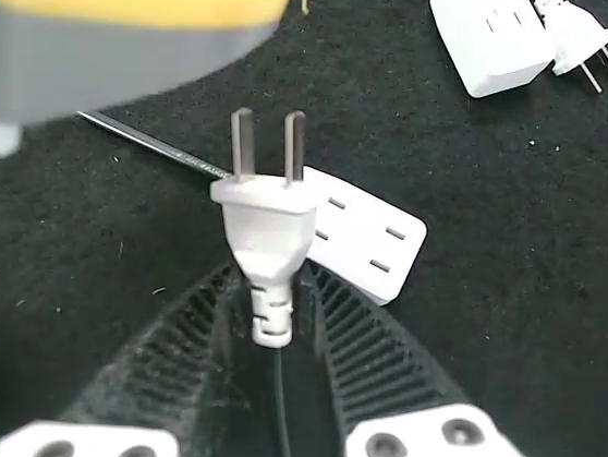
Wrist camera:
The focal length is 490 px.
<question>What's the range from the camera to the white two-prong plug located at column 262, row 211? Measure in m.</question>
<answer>around 0.116 m</answer>
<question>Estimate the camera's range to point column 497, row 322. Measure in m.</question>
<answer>around 0.172 m</answer>
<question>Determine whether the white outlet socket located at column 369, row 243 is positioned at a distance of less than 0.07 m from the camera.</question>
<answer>nope</answer>
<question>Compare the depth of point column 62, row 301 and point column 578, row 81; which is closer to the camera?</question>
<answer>point column 62, row 301</answer>
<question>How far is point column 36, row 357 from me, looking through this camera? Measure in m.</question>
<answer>around 0.162 m</answer>
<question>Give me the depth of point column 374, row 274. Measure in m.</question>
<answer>around 0.149 m</answer>
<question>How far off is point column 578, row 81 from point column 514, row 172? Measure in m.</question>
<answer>around 0.048 m</answer>
